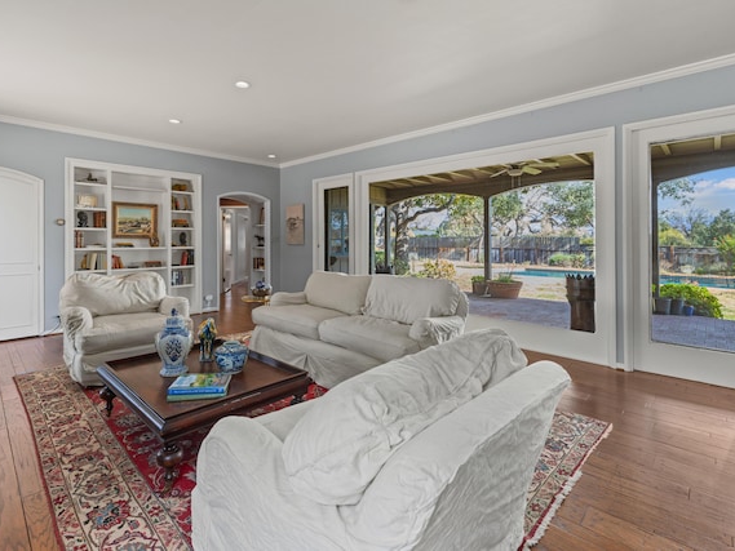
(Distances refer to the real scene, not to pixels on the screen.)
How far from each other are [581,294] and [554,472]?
8.27 ft

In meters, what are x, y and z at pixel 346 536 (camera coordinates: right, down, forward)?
(-0.04, 0.57, 0.90)

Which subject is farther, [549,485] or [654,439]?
[654,439]

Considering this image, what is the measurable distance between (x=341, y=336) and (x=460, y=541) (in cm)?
229

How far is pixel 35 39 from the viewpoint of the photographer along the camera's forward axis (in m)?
3.04

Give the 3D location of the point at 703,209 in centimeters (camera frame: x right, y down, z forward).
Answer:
(282, -55, 341)

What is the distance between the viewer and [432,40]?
9.86 ft

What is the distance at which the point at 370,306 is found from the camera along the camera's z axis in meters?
3.83

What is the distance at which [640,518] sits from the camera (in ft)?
5.71

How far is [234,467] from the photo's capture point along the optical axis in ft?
3.90

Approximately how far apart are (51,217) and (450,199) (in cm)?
503

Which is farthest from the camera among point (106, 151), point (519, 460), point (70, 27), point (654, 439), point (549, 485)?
point (106, 151)

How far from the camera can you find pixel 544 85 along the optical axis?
3816mm

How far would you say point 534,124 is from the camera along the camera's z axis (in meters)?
4.31

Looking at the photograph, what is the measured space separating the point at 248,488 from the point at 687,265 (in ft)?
12.9

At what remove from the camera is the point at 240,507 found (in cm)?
120

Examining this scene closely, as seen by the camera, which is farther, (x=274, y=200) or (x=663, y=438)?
(x=274, y=200)

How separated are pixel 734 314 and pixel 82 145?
24.1ft

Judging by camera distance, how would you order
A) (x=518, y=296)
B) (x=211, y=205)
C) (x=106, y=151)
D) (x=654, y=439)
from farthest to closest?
(x=211, y=205)
(x=106, y=151)
(x=518, y=296)
(x=654, y=439)

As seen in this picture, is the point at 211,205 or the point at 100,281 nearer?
the point at 100,281

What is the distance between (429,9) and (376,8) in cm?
34

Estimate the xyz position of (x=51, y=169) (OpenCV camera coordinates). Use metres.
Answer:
(-3.95, -1.32, 5.25)

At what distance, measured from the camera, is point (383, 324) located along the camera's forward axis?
3352 mm
